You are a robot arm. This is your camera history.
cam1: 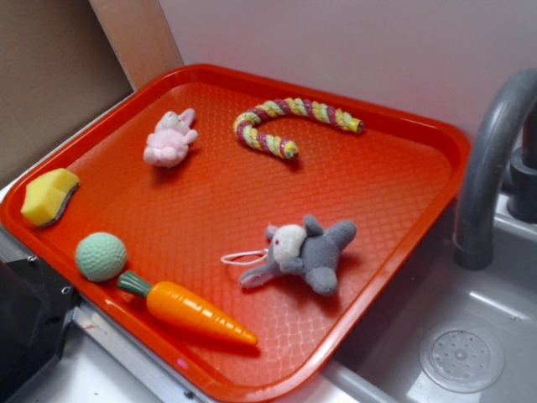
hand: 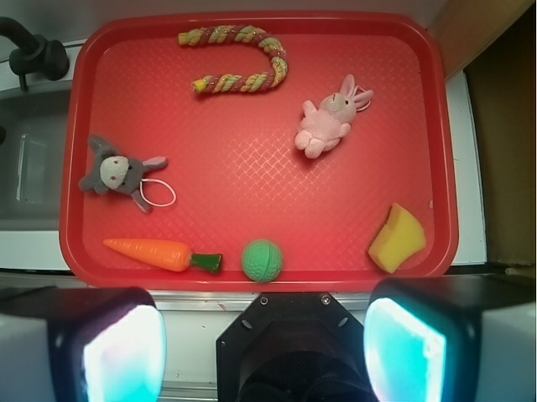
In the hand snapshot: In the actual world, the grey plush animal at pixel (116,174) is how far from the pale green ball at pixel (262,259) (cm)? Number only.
16.4
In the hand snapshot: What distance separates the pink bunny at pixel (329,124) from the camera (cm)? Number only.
26.0
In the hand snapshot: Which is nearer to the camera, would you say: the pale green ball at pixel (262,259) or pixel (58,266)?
pale green ball at pixel (262,259)
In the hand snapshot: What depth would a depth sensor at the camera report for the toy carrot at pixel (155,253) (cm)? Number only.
27.1
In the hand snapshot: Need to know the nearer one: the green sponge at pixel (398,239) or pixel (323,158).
green sponge at pixel (398,239)
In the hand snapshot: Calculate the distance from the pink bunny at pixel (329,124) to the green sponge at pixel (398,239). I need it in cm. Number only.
12.4
